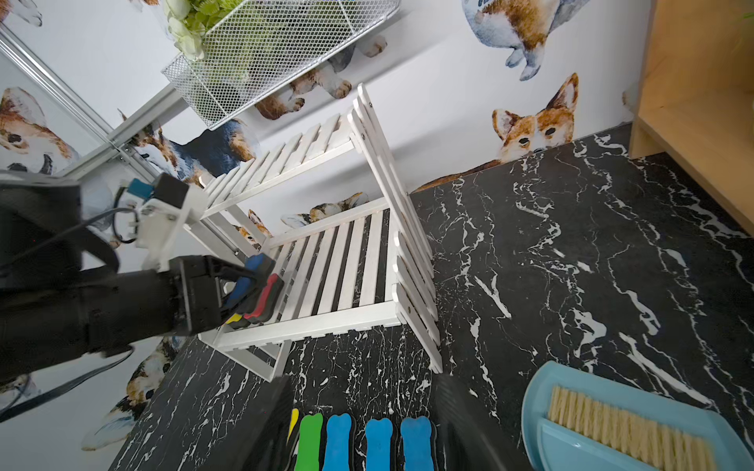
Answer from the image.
In the left-right direction, the light-blue dustpan at 559,450 is displaced from the claw by 7.1 inches right.
Relative to the camera, the light-blue dustpan at 559,450 sits at a depth of 9.6 inches.
In end-effector coordinates, the vertical delta from the gripper's pointing axis to the light-blue dustpan at 559,450 is 7.3 inches down.
